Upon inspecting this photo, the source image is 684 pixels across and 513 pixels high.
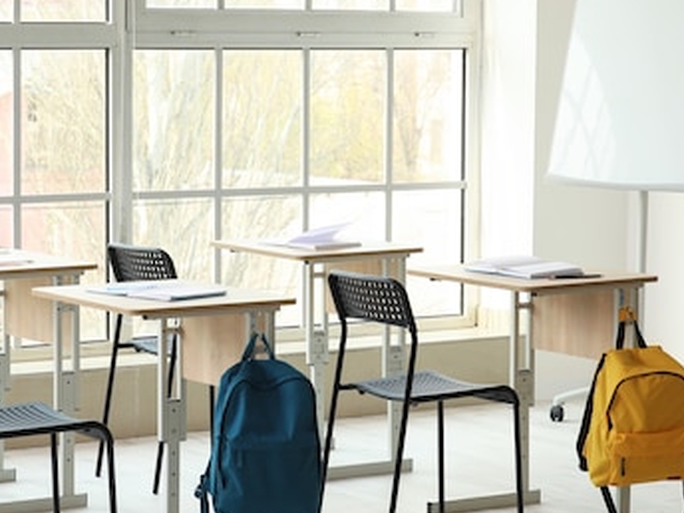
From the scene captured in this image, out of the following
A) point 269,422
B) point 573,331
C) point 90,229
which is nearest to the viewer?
point 269,422

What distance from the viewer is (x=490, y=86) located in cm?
854

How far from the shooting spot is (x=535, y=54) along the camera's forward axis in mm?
8236

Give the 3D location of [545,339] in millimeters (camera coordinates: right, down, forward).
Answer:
(660, 267, 6192)

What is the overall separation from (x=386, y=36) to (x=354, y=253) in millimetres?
1890

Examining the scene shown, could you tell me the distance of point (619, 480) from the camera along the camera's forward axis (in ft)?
18.6

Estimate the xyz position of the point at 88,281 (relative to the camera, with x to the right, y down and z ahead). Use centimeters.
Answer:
(-102, 10, 764)

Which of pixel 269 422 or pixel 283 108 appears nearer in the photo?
pixel 269 422

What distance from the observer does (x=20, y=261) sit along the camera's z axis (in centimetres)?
621

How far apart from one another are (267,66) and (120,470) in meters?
2.01

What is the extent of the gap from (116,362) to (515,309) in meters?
1.87

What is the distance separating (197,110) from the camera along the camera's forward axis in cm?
781

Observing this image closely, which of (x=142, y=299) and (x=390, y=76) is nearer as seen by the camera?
(x=142, y=299)

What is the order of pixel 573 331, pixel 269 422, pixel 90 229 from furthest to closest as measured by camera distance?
pixel 90 229 > pixel 573 331 > pixel 269 422

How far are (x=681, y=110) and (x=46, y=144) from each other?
251cm

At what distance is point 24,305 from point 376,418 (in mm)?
2177

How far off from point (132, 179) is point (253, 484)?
2.86 meters

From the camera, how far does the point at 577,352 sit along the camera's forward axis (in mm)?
6086

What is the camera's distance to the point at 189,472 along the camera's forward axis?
681 centimetres

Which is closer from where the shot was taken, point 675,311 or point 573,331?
point 573,331

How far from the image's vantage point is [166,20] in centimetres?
768

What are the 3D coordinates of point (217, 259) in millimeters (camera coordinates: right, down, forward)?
(-516, 12, 7870)

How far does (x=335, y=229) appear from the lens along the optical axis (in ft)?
22.5
